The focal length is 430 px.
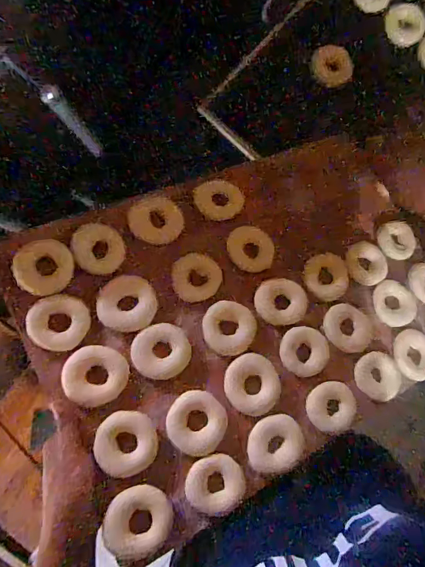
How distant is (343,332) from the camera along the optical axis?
600 millimetres

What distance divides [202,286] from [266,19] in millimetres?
477

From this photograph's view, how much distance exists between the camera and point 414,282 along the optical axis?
668 millimetres

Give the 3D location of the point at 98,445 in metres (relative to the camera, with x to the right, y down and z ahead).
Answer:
(-0.125, 0.181, 0.491)

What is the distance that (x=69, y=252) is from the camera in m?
0.563

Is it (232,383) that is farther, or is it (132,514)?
(232,383)

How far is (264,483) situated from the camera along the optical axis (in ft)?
1.683

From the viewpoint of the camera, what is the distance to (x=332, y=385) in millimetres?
573

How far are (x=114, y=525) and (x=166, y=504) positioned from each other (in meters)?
0.058

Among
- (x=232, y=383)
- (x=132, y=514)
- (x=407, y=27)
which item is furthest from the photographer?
(x=407, y=27)

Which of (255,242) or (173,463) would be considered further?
(255,242)

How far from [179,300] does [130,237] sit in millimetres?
109

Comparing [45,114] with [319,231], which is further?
[319,231]

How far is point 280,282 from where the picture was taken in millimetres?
604

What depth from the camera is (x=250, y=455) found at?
0.521 metres

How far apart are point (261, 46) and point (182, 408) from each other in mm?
604

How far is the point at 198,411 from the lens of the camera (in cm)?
52.5

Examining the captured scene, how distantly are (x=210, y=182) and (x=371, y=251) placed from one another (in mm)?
276

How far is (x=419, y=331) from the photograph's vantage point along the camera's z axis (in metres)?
0.629

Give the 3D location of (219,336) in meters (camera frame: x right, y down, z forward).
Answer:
(0.011, 0.071, 0.565)

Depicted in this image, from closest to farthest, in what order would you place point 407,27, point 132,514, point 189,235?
point 132,514 → point 189,235 → point 407,27

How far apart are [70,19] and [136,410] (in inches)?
20.03

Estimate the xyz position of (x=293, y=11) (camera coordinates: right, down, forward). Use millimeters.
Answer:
(139, -465, 721)
